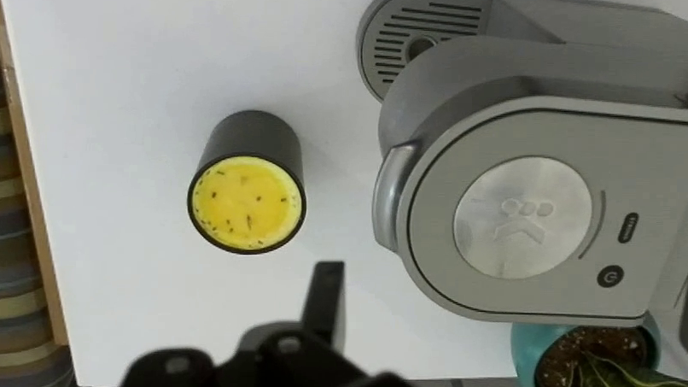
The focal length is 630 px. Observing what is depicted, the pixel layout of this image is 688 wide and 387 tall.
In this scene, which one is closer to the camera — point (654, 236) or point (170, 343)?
point (654, 236)

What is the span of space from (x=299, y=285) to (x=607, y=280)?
39.6cm

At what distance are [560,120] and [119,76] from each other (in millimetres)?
398

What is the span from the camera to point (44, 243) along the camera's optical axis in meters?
0.623

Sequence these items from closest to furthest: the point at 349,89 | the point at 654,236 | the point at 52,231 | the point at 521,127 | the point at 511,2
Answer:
the point at 521,127 → the point at 654,236 → the point at 511,2 → the point at 349,89 → the point at 52,231

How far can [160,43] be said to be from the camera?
1.724ft

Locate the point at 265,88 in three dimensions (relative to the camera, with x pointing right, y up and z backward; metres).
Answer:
(-0.066, 0.089, -0.545)

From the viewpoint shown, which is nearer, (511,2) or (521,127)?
(521,127)

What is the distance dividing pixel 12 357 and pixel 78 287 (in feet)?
0.569

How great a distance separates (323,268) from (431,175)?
0.121 meters

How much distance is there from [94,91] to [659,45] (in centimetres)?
43.3

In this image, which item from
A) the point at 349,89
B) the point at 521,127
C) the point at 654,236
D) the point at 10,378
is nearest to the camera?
the point at 521,127

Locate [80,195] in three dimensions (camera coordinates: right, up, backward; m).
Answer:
(-0.234, -0.002, -0.587)

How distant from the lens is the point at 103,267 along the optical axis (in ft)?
2.045

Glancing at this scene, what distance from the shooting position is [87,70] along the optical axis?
0.535m

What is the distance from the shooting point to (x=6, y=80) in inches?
22.54

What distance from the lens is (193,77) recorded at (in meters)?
0.539

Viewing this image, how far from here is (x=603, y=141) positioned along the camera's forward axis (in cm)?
25.7

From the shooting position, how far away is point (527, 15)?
0.424m

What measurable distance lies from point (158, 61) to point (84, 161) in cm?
11.7

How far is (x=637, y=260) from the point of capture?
28.6 cm

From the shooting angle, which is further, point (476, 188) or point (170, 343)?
point (170, 343)

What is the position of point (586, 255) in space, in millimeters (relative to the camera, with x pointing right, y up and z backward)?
(113, -29, -283)
